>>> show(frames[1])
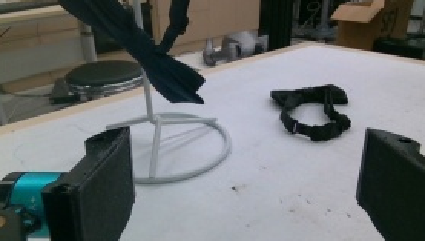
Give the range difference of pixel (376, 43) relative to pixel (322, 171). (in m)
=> 1.87m.
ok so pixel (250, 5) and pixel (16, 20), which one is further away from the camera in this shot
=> Pixel (250, 5).
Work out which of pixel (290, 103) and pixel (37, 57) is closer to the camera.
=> Pixel (290, 103).
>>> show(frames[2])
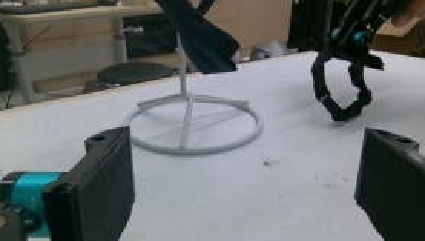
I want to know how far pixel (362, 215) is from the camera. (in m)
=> 0.21m.
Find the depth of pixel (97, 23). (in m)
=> 2.26m.
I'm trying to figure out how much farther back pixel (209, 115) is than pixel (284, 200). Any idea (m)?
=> 0.14m.
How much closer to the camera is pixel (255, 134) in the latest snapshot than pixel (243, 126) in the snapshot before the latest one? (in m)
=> 0.07m.
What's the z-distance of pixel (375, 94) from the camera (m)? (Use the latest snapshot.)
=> 0.42m.
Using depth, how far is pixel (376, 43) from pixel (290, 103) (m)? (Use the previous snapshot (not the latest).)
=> 2.06m.
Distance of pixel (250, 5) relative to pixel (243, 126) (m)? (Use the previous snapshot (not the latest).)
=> 3.44m.
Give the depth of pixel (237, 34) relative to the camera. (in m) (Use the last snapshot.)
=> 3.28m.
